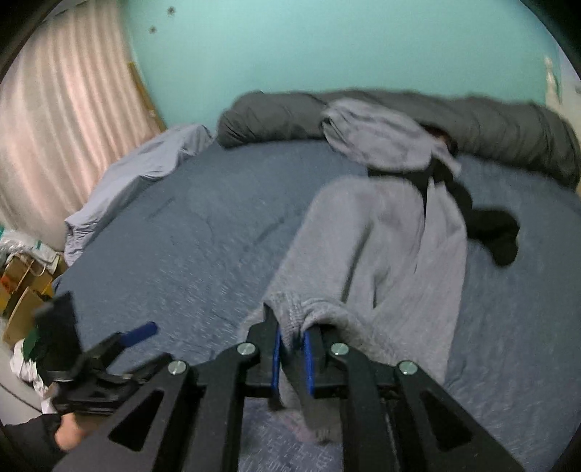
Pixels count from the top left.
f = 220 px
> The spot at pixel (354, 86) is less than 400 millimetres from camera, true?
No
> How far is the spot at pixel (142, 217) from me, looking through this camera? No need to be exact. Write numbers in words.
Seven hundred thirty-three millimetres
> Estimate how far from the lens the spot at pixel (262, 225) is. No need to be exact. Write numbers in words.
Five hundred twenty-three millimetres
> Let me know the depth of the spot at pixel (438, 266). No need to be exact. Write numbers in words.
Two hundred ninety-six millimetres
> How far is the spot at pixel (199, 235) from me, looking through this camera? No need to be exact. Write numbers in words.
Five hundred fifty-four millimetres
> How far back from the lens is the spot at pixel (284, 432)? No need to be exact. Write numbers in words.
Two hundred thirteen millimetres
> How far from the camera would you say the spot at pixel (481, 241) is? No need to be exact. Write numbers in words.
Three hundred thirty millimetres
